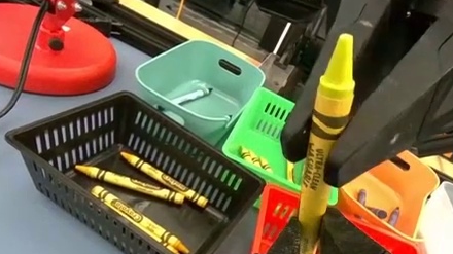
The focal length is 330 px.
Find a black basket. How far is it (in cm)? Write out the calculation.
Position in the image: (58, 147)
Edge pixels: (88, 226), (167, 117)
Span in the image = √((167 − 88)² + (226 − 117)²) = 135 px
True span ≈ 11.0 cm
Depth = focal length × true span / span in the image = 330 × 11.0 / 135 = 26.9 cm
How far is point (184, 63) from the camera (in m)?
0.41
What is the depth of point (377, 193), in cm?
42.7
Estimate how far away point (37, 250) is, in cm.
22.0
